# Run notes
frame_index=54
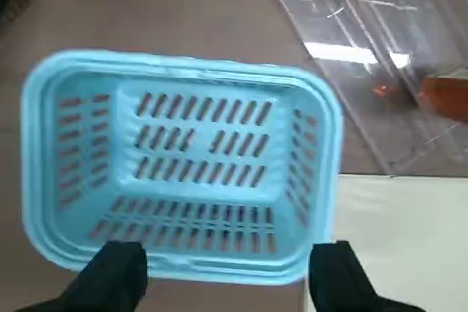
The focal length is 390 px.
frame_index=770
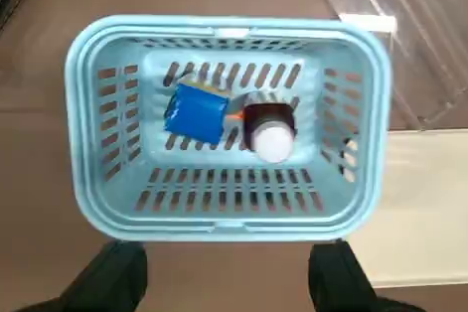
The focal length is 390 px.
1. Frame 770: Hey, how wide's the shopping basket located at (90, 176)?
Something like 32.2 centimetres.
